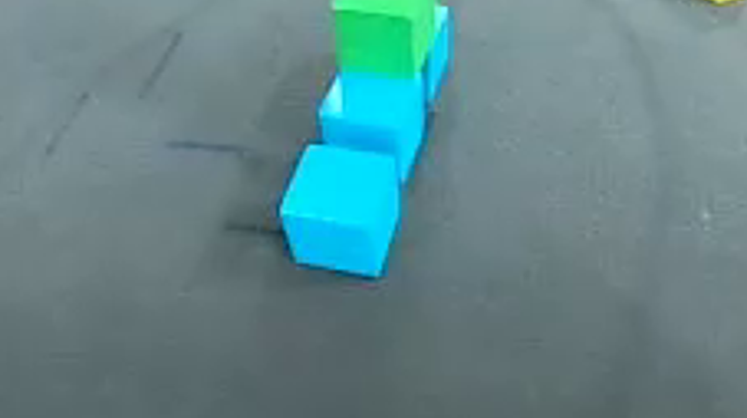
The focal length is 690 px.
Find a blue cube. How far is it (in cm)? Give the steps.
Pixel: (337, 202)
Edge pixels: (329, 269), (350, 149)
Size in pixels = √((350 − 329)² + (269 − 149)²) = 122 px
Actual size ≈ 4.0 cm
Depth = focal length × actual size ÷ size in pixels = 690 × 4.0 ÷ 122 = 22.6 cm
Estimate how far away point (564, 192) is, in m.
0.254
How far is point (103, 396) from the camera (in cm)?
21.0
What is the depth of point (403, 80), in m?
0.239
